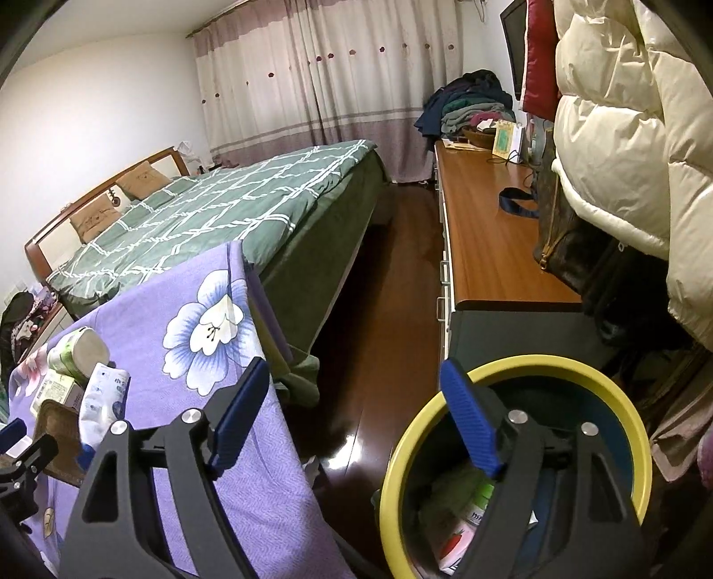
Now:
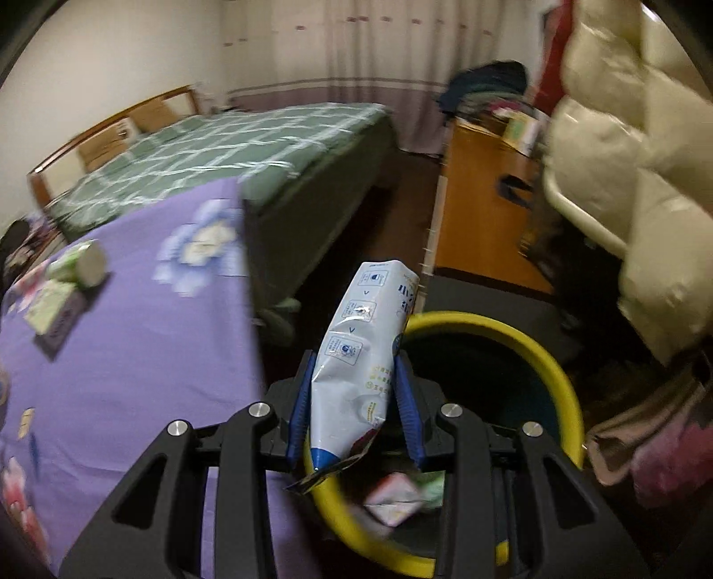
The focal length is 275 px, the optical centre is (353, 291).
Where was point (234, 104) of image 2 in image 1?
[219, 162]
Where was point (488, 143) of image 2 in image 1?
[477, 158]
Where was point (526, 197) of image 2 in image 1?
[530, 206]
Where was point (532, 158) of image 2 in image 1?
[522, 164]
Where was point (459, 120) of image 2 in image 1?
[445, 142]
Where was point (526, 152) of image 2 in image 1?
[515, 159]
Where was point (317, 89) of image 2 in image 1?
[298, 135]
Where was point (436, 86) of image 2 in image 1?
[413, 111]
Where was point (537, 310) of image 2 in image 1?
[567, 323]
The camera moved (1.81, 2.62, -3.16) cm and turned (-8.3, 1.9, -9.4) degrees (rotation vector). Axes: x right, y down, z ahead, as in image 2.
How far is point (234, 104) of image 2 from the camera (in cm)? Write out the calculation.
Same point in image 1: (219, 162)
Lens distortion: too large to triangulate
Estimated depth ~ 251.6 cm
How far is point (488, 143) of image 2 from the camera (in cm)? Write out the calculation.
Same point in image 1: (477, 158)
Lens distortion: too large to triangulate
Estimated depth ~ 110.8 cm
